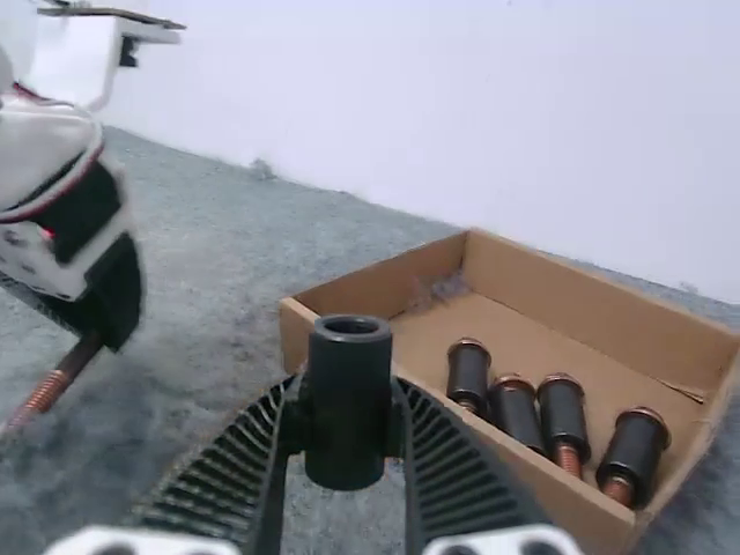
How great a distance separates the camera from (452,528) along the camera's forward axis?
0.257ft

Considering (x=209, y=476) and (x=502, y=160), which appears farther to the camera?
(x=502, y=160)

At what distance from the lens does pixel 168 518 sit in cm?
7.7

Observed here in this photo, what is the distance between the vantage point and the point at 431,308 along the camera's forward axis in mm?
346

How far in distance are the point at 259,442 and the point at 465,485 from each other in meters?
0.04

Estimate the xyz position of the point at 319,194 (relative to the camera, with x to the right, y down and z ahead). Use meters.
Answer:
(-0.047, -0.081, 0.538)

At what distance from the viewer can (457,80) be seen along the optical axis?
0.45 meters

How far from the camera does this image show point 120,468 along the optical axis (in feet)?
0.69

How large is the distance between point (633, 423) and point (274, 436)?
0.19 meters

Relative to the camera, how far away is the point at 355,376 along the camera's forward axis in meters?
0.11

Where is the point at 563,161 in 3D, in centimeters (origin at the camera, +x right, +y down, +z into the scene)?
(16.2, -9.2, 42.9)

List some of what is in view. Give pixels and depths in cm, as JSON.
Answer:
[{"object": "black sleeve", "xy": [348, 383], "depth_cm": 11.3}, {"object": "box", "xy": [370, 290], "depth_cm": 31.1}]

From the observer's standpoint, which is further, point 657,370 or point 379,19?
point 379,19

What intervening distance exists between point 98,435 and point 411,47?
0.38 meters

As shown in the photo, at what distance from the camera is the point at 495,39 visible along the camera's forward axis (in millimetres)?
417

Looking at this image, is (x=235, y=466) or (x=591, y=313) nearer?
(x=235, y=466)

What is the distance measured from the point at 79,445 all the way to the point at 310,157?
1.292 ft

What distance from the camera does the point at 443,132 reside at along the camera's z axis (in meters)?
0.47
